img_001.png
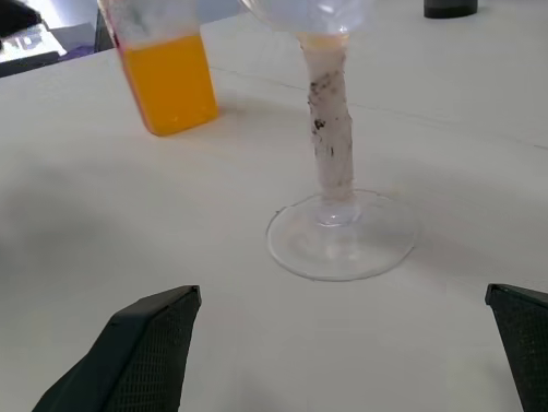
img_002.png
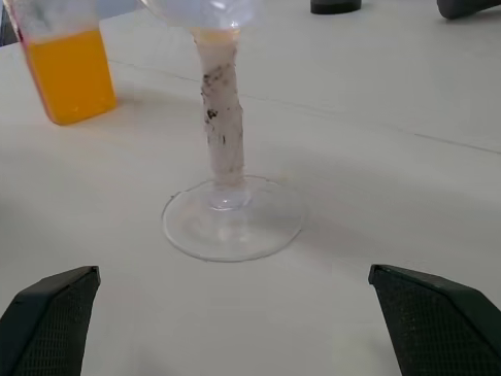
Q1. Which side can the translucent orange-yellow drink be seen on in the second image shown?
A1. left

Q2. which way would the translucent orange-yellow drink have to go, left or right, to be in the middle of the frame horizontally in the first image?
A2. right

